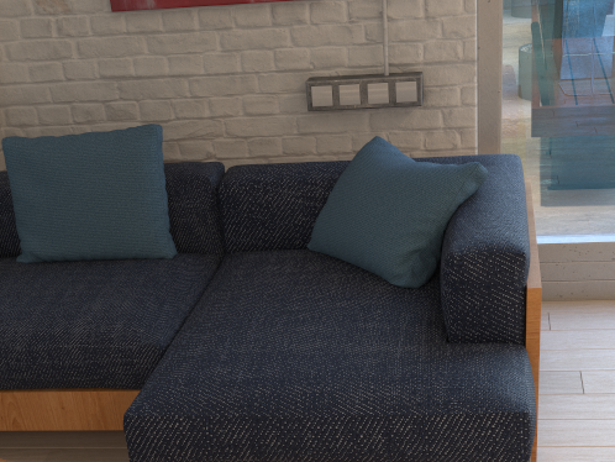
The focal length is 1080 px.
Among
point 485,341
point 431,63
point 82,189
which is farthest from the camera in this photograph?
point 431,63

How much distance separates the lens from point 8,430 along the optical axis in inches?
127

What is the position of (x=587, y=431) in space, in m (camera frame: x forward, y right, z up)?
(3.14, 0.83, -0.58)

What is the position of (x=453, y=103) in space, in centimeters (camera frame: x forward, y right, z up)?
(398, 51, 43)

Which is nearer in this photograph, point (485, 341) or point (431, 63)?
point (485, 341)

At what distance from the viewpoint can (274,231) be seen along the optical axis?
3721mm

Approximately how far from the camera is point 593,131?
13.2 feet

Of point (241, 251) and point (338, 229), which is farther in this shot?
point (241, 251)

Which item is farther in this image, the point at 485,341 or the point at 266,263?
the point at 266,263

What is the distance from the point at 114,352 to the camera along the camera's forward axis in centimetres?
308

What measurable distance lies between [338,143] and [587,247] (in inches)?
39.2

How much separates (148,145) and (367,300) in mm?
958

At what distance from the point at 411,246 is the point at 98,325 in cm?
94

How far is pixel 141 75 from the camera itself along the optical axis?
13.5 feet

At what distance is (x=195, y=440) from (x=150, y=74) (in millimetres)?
1857

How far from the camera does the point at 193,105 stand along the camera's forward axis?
412 cm

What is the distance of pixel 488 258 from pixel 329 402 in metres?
0.58

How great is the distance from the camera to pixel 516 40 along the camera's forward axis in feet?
13.1

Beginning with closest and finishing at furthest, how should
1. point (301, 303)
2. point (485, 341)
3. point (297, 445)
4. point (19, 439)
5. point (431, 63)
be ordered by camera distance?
point (297, 445) → point (485, 341) → point (301, 303) → point (19, 439) → point (431, 63)

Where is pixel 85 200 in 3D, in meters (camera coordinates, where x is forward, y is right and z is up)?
(3.63, -0.72, 0.09)

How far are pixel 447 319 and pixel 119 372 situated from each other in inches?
37.2

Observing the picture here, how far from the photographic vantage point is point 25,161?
3.68 metres

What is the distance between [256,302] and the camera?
10.5 ft
